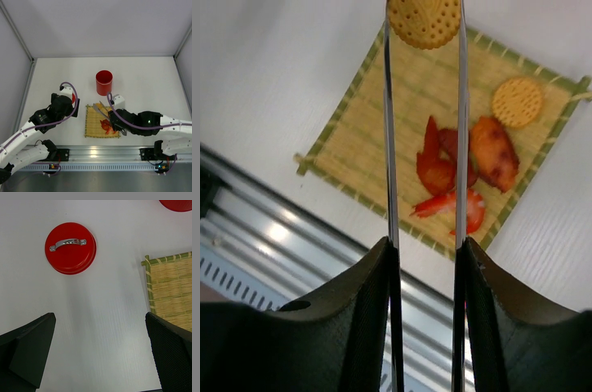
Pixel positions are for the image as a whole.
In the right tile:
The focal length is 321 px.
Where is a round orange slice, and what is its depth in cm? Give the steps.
Location: (424, 21)
Opposite edges: (390, 25), (459, 25)
Apparent size = 459 − 390 = 69 px
Actual size ≈ 4.3 cm
Distance = focal length × actual size ÷ apparent size = 321 × 4.3 ÷ 69 = 20.0 cm
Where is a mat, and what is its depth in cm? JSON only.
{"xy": [378, 106], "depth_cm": 33.7}
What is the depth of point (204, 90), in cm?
36.6
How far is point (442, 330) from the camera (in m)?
0.344
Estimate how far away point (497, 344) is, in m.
0.064
